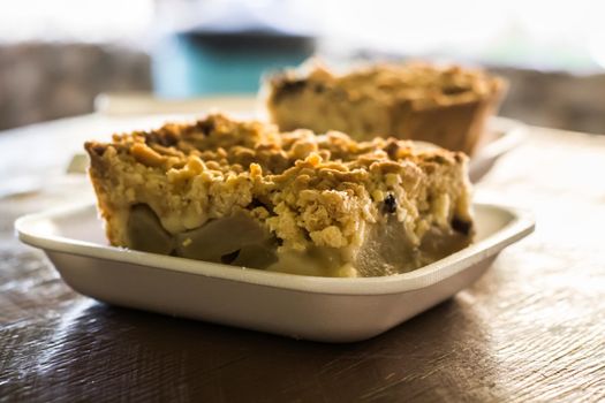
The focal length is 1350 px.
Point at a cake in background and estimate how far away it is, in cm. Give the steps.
Position in the image: (387, 101)
Opposite edges: (263, 97), (498, 104)
Size in the image = sqrt((498 - 263)^2 + (104 - 97)^2) = 235 px
Real size ≈ 13.2 cm
Depth = focal length * real size / size in the image = 1350 * 13.2 / 235 = 75.8 cm
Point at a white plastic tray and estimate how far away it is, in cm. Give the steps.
Position in the image: (264, 287)
Opposite edges: (20, 236), (522, 236)
Size in the image = 522 - 20 = 502 px
Real size ≈ 15.7 cm
Depth = focal length * real size / size in the image = 1350 * 15.7 / 502 = 42.2 cm
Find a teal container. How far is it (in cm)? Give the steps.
Position in the image: (222, 61)
Opposite edges: (153, 71), (314, 47)
Size in the image = sqrt((314 - 153)^2 + (71 - 47)^2) = 163 px
Real size ≈ 21.6 cm
Depth = focal length * real size / size in the image = 1350 * 21.6 / 163 = 178.9 cm
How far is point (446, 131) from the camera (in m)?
0.731
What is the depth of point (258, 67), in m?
1.815
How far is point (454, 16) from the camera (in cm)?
164.1
